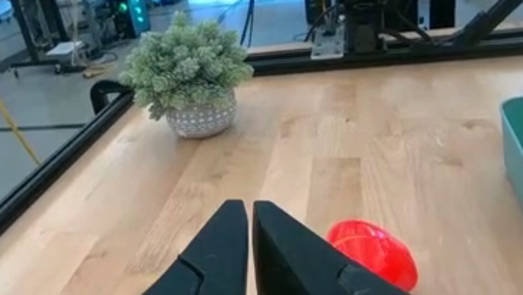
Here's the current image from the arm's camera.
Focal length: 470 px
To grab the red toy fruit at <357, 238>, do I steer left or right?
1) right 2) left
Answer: 1)
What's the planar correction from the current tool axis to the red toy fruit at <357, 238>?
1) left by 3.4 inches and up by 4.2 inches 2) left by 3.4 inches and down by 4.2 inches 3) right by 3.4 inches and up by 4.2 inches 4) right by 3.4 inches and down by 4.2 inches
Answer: 4)
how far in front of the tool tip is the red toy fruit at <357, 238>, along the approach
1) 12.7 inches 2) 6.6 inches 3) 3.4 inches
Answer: 2)
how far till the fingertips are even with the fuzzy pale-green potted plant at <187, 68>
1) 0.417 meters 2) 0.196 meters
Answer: 1)
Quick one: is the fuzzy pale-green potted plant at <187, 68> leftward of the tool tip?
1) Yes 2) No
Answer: 1)
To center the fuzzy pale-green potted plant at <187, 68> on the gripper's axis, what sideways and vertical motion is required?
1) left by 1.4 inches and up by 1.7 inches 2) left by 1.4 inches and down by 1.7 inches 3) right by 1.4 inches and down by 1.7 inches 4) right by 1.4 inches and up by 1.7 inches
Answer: 2)
